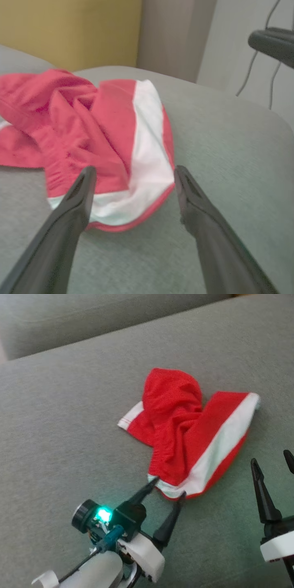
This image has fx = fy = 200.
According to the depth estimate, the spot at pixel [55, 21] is 0.593 m from the camera.
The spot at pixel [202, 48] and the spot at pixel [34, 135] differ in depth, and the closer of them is the spot at pixel [34, 135].
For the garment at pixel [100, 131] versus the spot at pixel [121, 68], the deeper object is the spot at pixel [121, 68].
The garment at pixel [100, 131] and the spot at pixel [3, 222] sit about 0.098 m from each other.
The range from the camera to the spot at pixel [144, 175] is 0.147 m.
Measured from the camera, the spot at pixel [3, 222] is 0.134 m away.
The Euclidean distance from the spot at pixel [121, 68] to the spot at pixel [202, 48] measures 0.558 m.
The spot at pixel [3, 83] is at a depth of 0.198 m.
